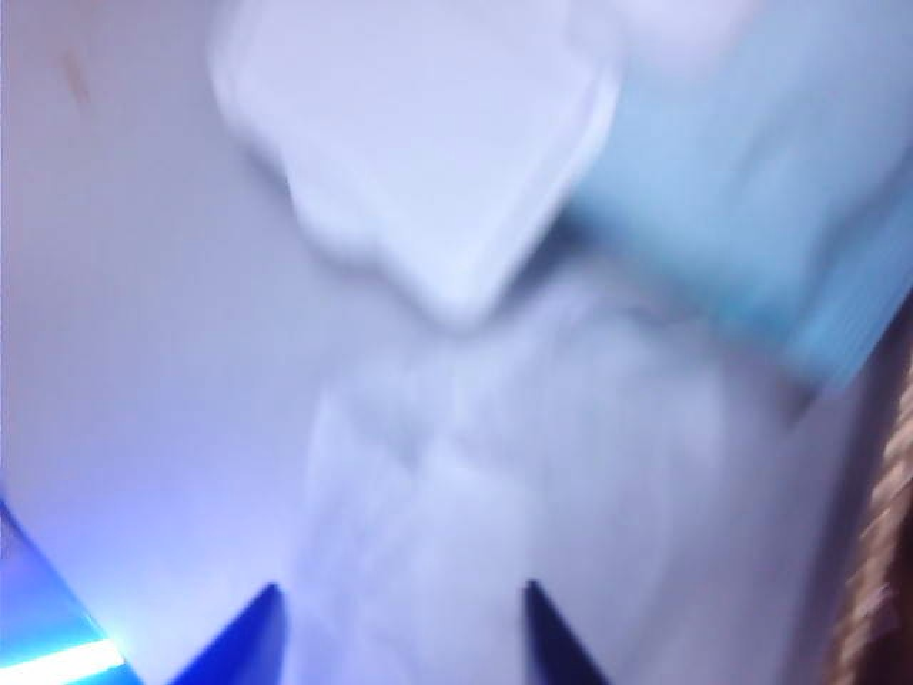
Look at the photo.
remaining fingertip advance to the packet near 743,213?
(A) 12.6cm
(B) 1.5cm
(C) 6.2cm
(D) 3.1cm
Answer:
C
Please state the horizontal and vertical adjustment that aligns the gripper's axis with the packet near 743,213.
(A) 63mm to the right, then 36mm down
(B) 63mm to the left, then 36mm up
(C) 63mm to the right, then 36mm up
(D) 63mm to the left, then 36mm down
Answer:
C
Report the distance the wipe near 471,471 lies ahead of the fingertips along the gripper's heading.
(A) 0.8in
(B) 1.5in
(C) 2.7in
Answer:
C
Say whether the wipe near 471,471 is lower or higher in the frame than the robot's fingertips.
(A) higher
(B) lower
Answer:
A
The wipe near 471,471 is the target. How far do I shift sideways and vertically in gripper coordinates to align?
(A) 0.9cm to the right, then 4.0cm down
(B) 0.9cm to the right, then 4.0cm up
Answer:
A
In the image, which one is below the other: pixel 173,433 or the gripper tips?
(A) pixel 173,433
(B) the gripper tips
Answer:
B
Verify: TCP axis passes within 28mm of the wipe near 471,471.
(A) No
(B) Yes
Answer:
A
